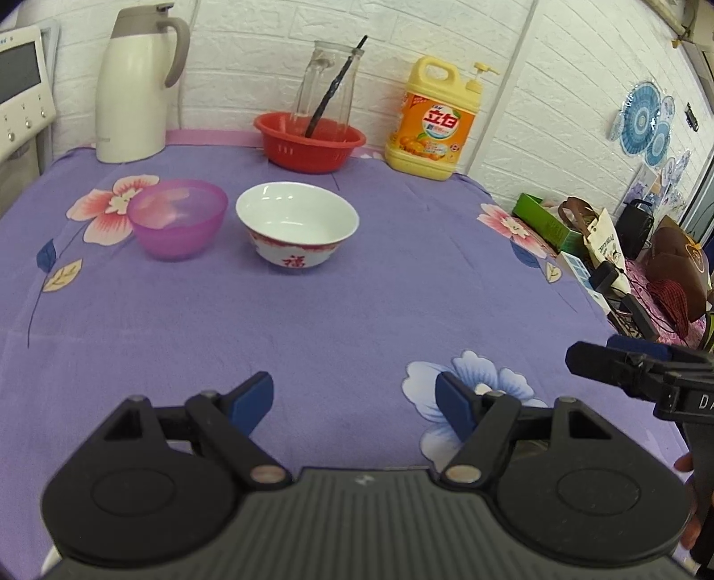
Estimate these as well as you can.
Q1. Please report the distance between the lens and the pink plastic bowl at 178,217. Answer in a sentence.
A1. From the lens, the pink plastic bowl at 178,217 is about 310 millimeters away.

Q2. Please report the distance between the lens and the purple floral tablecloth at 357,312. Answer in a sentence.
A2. From the lens, the purple floral tablecloth at 357,312 is about 288 millimeters away.

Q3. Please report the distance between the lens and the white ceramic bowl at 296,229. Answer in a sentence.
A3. From the lens, the white ceramic bowl at 296,229 is about 330 millimeters away.

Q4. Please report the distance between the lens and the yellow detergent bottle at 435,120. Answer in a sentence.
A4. From the lens, the yellow detergent bottle at 435,120 is about 535 millimeters away.

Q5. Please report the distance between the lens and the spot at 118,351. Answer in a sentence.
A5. From the lens, the spot at 118,351 is about 185 millimeters away.

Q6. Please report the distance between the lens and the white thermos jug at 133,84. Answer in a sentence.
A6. From the lens, the white thermos jug at 133,84 is about 312 millimeters away.

